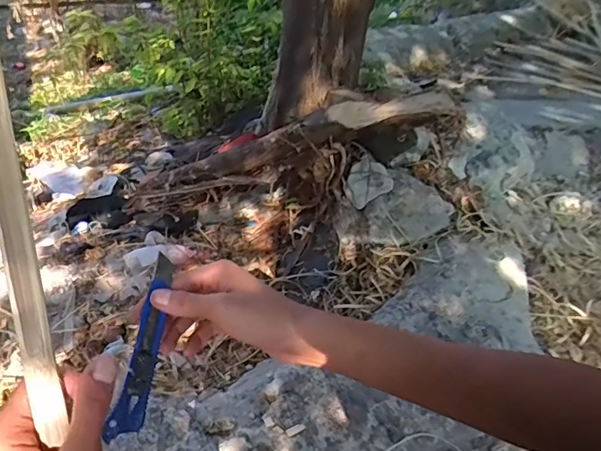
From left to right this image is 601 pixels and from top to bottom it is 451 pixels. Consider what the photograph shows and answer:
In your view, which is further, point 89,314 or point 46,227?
point 46,227

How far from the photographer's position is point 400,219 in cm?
121.9

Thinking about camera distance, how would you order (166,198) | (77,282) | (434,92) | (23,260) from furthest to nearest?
(166,198)
(77,282)
(434,92)
(23,260)

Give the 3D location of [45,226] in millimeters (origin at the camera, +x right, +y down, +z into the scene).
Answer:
(-893, 3, 1579)

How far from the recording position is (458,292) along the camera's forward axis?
3.402 ft

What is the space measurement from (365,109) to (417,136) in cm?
30.2

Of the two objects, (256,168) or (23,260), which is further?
(256,168)

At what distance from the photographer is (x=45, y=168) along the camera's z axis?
1.982 metres

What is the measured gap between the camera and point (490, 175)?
4.398ft

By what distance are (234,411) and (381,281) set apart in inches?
19.02

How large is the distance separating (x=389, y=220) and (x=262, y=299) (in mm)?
860

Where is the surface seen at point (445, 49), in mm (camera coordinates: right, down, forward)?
(727, -907, 2723)

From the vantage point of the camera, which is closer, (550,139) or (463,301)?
(463,301)

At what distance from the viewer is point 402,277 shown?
3.750 ft

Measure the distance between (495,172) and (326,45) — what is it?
0.543m

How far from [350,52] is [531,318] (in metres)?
0.808

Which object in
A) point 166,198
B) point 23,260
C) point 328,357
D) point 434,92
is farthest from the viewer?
point 166,198

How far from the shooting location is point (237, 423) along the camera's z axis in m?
0.791

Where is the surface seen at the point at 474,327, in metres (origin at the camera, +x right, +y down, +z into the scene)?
(0.317, 0.193, 0.975)

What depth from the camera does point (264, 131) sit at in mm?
1620

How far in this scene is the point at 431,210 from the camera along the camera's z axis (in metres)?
1.216

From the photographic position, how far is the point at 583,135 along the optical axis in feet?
5.789

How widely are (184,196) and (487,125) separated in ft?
2.883
